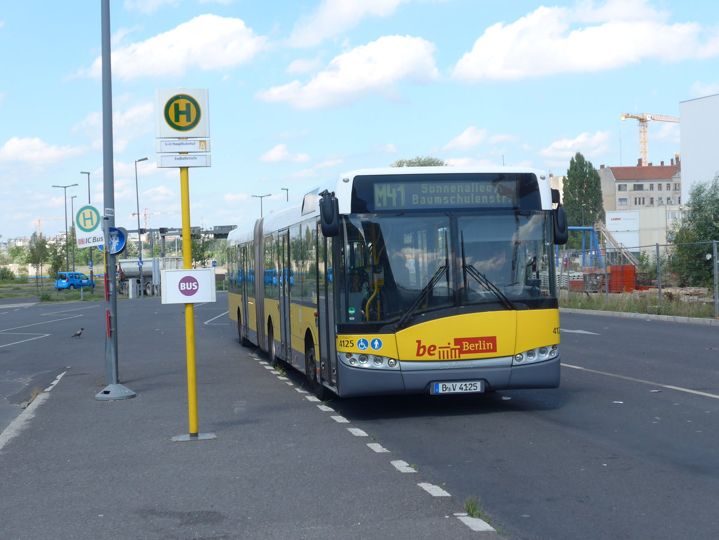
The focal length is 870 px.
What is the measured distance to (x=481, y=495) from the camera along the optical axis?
6344 mm

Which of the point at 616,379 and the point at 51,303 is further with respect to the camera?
the point at 51,303

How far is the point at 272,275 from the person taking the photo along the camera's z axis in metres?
15.4

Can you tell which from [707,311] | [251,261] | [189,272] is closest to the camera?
[189,272]

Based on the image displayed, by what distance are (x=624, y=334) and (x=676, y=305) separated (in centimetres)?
692

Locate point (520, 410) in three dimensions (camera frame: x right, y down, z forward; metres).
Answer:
(1.94, 1.68, 10.41)

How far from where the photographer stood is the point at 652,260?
1704 inches

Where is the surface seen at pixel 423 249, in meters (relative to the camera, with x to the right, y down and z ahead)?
(0.72, -0.23, 9.86)

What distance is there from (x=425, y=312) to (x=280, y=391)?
12.2ft

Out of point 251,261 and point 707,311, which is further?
point 707,311

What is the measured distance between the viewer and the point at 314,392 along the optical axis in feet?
39.0

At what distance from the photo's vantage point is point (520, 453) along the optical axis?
309 inches

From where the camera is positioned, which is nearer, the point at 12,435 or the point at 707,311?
the point at 12,435

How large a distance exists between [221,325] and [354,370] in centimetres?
2168

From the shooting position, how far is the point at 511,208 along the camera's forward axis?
10.2 metres

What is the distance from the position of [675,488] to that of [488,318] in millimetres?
3698

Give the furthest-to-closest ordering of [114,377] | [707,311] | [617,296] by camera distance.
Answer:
[617,296] → [707,311] → [114,377]

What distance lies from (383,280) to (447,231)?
937mm

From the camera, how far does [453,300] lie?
9.81 meters

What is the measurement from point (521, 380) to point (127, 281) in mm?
69132

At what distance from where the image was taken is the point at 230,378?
14.6 meters

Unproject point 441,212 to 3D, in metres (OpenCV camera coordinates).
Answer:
(0.94, -0.66, 10.00)

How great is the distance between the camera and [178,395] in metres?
12.4
